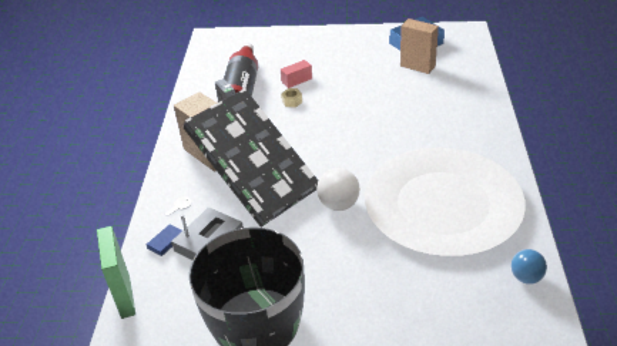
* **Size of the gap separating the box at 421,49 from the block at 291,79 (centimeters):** 19.2 cm
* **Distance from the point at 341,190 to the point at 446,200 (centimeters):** 18.8 cm
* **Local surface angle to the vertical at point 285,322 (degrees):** 6 degrees
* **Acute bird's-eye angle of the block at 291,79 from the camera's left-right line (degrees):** 32 degrees
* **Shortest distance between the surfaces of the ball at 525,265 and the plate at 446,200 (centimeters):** 4.0 cm
